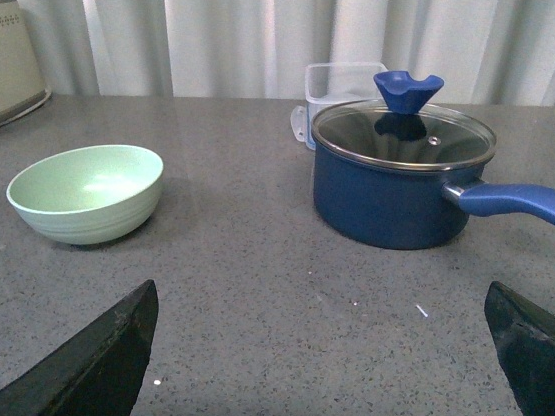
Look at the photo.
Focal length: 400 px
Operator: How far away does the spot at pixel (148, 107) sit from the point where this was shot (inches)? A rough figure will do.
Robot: 29
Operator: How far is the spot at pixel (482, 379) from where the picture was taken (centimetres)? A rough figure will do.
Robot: 25
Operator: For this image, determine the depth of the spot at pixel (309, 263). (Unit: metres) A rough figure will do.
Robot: 0.35
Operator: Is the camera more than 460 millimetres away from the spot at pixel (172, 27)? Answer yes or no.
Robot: yes
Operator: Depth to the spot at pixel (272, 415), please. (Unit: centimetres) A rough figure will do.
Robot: 24
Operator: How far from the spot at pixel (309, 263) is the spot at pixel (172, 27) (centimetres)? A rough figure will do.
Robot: 57
